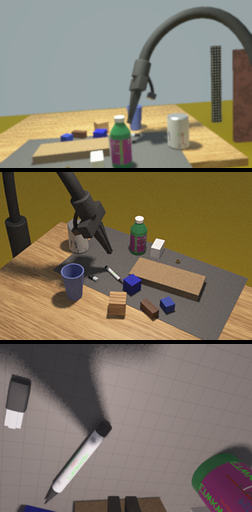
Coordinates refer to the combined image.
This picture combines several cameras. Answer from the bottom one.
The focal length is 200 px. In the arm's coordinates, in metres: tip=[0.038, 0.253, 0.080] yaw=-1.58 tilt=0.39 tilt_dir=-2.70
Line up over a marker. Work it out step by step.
Marker: at (79, 458)
Where the gripper would land: (102, 439)
Offset right in the picture ≈ -0.021 m
Offset up in the picture ≈ -0.012 m
Picture right, in the arm's axes = (cos(yaw), sin(yaw)) = (cos(-1.58), sin(-1.58)) = (-0.009, -1.000)
Picture up, in the arm's axes = (-sin(yaw), cos(yaw)) = (1.000, -0.009)
Move = offset right × picture right + offset up × picture up = -0.021 × (-0.009, -1.000) + (-0.012) × (1.000, -0.009) = (-0.012, 0.021) m
Target = tip + move = (0.038, 0.253) + (-0.012, 0.021) = (0.026, 0.274) m
Length of the move = √((-0.012)² + 0.021²) = 0.024 m
Lined up before moving (within 0.02 m)? 0.024 ≥ 0.02, so no
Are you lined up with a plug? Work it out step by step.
Plug: at (16, 402)
Where the gripper would land: (102, 439)
Offset right in the picture ≈ -0.063 m
Offset up in the picture ≈ 0.044 m
Picture right, in the arm's axes = (cos(yaw), sin(yaw)) = (cos(-1.58), sin(-1.58)) = (-0.009, -1.000)
Picture up, in the arm's axes = (-sin(yaw), cos(yaw)) = (1.000, -0.009)
Move = offset right × picture right + offset up × picture up = -0.063 × (-0.009, -1.000) + 0.044 × (1.000, -0.009) = (0.045, 0.063) m
Target = tip + move = (0.038, 0.253) + (0.045, 0.063) = (0.083, 0.316) m
Length of the move = √(0.045² + 0.063²) = 0.077 m
Lined up (within 0.02 m)? 0.077 ≥ 0.02, so no
